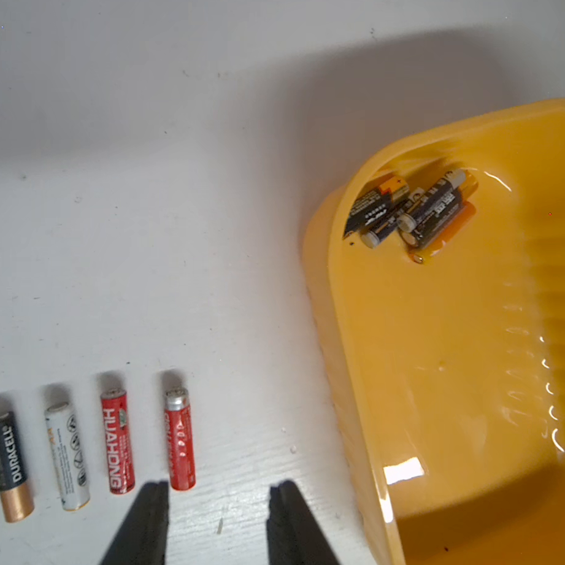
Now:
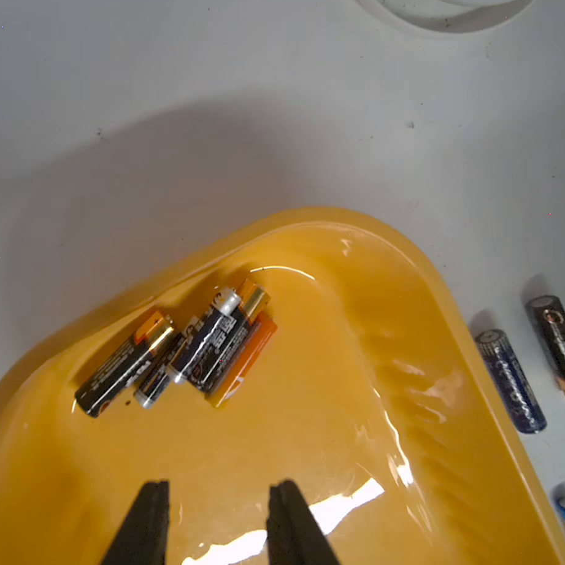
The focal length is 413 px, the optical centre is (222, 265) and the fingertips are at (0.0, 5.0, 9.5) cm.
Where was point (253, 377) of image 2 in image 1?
[450, 246]
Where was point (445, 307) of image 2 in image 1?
out of view
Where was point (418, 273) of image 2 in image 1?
out of view
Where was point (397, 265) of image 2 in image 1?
out of view
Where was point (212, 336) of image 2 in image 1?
[438, 202]
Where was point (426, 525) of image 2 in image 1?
[542, 399]
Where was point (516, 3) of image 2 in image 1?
out of view
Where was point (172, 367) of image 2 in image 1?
[409, 215]
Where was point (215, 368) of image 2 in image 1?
[432, 228]
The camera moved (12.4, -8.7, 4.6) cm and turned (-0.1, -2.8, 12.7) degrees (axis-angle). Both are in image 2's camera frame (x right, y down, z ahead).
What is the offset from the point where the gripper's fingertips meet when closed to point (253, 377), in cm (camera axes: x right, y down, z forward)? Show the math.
Match in image 1: (450, 246)
Lens distortion: small
With the camera's turn undone = (450, 246) rotated by (0.1, 2.8, -12.7) degrees = (467, 191)
Disparity in x = 467 - 253 = 214 px
Pixels from centre = 467 - 222 = 245 px
Depth = (focal length * move right - pixels from centre * move ahead) / disparity = (413 * 12.4 - 245 * 4.6) / 214 = (5121.2 - 1127) / 214 = 3994.2 / 214 = 18.7 cm
Right of the camera ~ 1.4 cm
Down from the camera ~ 4.7 cm
From the fingertips = (right, down, depth) - fingertips = (1.4, 4.7, 18.7) - (0.0, 5.0, 9.5) = (1.4, -0.3, 9.2) cm
Would closing now pinch that exact spot? no
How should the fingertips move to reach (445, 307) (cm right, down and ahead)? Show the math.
Match in image 1: out of view, so can't triangulate
Depth by eye ~ 13.6 cm
Right of the camera = (x - centre x) * depth / focal length = (445 - 222) * 13.6 / 413 = 7.3 cm
Down from the camera = (y - centre y) * depth / focal length = (307 - 265) * 13.6 / 413 = 1.4 cm
From the fingertips = (right, down, depth) - fingertips = (7.3, 1.4, 13.6) - (0.0, 5.0, 9.5) = (7.3, -3.6, 4.1) cm
Would closing now pinch that exact spot? no
